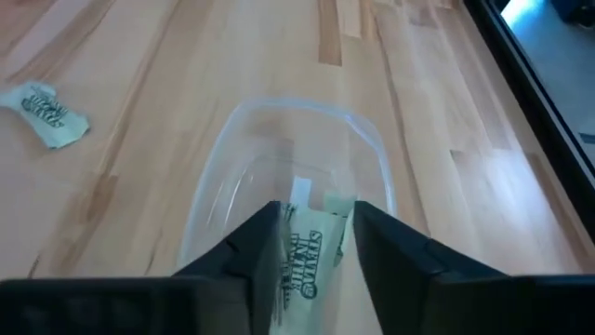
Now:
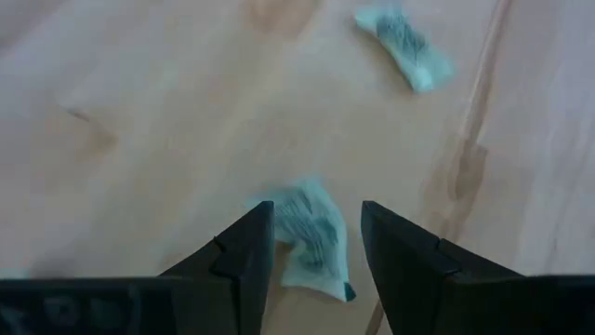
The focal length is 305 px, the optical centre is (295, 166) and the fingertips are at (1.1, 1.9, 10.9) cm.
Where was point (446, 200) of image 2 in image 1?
[77, 225]
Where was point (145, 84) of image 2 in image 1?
out of view
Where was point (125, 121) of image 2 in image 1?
out of view
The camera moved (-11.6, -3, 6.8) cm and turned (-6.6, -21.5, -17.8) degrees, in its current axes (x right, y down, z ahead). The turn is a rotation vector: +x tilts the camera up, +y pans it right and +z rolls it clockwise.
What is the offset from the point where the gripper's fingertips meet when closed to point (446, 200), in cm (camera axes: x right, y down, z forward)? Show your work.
Match in image 1: (77, 225)
Lens distortion: small
Corrected for the turn = (77, 225) rotated by (6.6, 21.5, 17.8) degrees = (217, 141)
Shift in x = 217 - 446 = -229 px
Pixels from centre = 217 - 295 = -78 px
Depth = (focal length × move right - pixels from centre × move ahead) / shift = (305 × (-11.6) - (-78) × 6.8) / (-229) = (-3538 - (-530.4)) / (-229) = -3007.6 / (-229) = 13.1 cm
Right of the camera = (x - centre x) × depth / focal length = (446 - 295) × 13.1 / 305 = 6.5 cm
Down from the camera = (y - centre y) × depth / focal length = (200 - 166) × 13.1 / 305 = 1.5 cm
Offset = (right, down, depth) - fingertips = (6.5, 1.5, 13.1) - (1.1, 1.9, 10.9) = (5.4, -0.4, 2.2) cm
Between the fingers? no
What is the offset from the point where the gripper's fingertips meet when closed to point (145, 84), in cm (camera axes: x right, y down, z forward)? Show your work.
Match in image 1: out of view, so can't triangulate
Depth by eye ≈ 15.2 cm
Right of the camera = (x - centre x) × depth / focal length = (145 - 295) × 15.2 / 305 = -7.5 cm
Down from the camera = (y - centre y) × depth / focal length = (84 - 166) × 15.2 / 305 = -4.1 cm
Offset = (right, down, depth) - fingertips = (-7.5, -4.1, 15.2) - (1.1, 1.9, 10.9) = (-8.6, -6.0, 4.3) cm
Between the fingers? no
